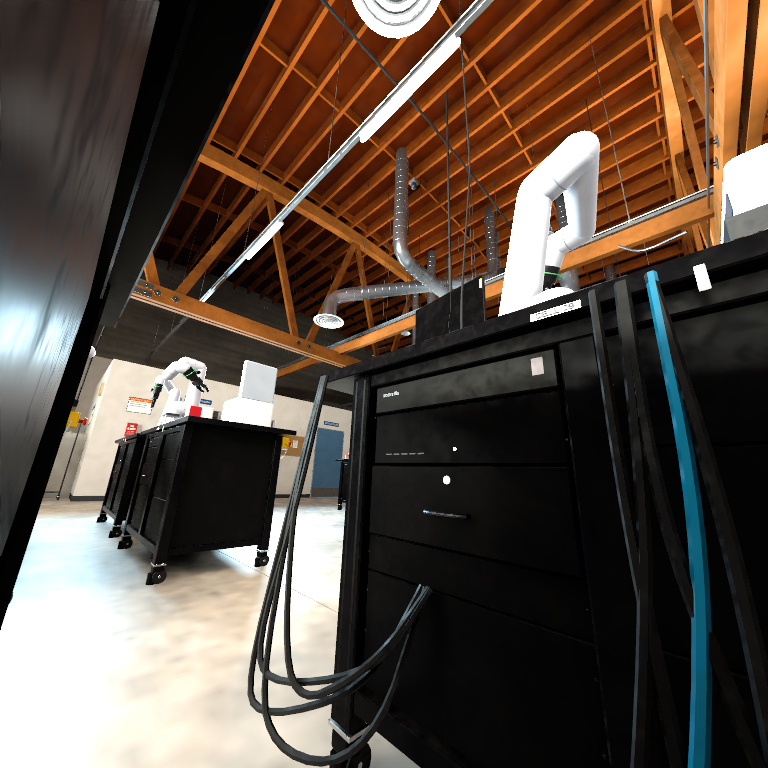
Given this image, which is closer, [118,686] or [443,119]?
[118,686]

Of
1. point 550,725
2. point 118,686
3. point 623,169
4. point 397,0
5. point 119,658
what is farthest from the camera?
point 623,169

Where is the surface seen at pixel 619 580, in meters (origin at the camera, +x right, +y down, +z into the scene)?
(0.339, 0.283, 0.458)

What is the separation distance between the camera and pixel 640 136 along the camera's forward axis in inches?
276.81

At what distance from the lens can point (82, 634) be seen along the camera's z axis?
1311 millimetres

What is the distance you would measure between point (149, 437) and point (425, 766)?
3204 mm

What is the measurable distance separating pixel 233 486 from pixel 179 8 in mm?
2545

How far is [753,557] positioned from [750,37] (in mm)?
3663

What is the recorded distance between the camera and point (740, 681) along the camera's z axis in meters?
0.381

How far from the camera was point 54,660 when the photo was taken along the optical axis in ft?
3.708

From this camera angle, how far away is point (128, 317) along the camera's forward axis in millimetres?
10256

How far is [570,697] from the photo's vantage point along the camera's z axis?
48.6 cm

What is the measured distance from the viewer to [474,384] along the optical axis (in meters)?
0.718

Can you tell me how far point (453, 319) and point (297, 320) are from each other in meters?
11.704

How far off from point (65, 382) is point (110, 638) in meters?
1.466

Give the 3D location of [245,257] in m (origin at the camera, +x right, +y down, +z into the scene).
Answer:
(-2.205, -2.014, 5.072)

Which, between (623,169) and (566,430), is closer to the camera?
(566,430)

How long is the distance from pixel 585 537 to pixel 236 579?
7.384 feet

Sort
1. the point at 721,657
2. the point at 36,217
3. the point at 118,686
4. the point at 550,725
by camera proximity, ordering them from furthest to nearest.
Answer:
the point at 118,686
the point at 550,725
the point at 721,657
the point at 36,217

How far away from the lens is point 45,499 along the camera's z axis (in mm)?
6117

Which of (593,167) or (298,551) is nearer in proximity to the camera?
(593,167)

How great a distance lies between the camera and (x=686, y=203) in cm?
383.6

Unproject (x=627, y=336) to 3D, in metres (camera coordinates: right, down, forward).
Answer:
(0.342, -0.067, 0.448)
